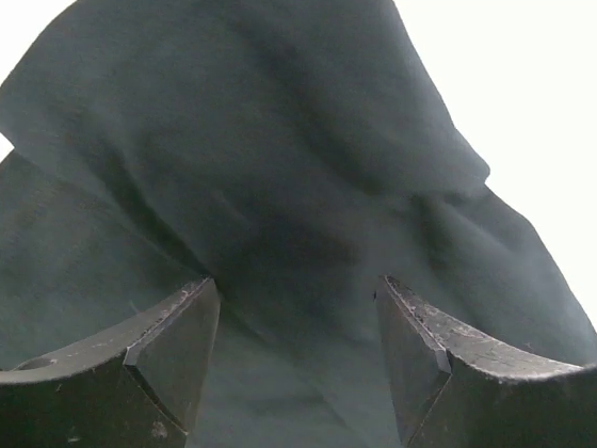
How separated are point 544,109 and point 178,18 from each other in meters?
0.13

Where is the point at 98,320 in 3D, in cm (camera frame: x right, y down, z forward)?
(-7.6, 3.7, 15.9)

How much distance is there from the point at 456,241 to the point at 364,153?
0.158ft

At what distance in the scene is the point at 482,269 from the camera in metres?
0.15

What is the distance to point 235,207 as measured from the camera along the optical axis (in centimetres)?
14.4

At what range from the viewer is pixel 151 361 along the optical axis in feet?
0.30

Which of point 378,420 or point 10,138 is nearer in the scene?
point 10,138

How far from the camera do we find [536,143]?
157mm

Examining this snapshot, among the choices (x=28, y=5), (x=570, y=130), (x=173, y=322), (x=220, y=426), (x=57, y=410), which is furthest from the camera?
(x=220, y=426)

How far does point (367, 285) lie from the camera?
0.16 metres

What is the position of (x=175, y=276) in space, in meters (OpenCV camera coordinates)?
(-0.045, 0.019, 0.154)

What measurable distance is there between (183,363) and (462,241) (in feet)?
0.34

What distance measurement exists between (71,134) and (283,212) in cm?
7.1

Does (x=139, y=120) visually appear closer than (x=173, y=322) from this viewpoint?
No

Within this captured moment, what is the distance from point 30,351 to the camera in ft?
0.53

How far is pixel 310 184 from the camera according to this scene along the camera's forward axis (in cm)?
14.6

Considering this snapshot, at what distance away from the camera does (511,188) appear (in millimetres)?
162

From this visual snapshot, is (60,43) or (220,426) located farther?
(220,426)

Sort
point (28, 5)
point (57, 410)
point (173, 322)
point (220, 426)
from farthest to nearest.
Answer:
point (220, 426), point (28, 5), point (173, 322), point (57, 410)

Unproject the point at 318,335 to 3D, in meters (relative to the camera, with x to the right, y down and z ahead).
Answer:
(0.008, 0.044, 0.163)

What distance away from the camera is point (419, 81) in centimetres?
12.9

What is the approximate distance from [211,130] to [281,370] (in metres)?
0.10

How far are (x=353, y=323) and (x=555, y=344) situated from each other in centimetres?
8.1
